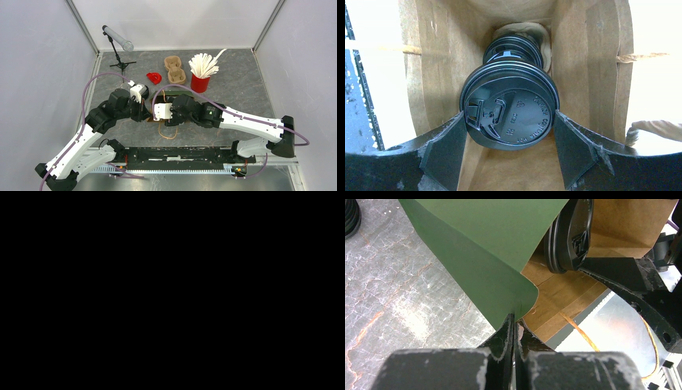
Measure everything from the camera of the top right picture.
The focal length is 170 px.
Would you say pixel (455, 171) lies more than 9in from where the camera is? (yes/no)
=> no
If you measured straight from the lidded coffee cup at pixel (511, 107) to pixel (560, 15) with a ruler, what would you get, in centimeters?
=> 15cm
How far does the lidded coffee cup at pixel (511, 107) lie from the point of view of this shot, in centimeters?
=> 14cm
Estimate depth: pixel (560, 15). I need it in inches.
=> 9in
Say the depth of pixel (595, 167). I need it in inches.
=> 3in
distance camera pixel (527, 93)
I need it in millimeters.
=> 135mm
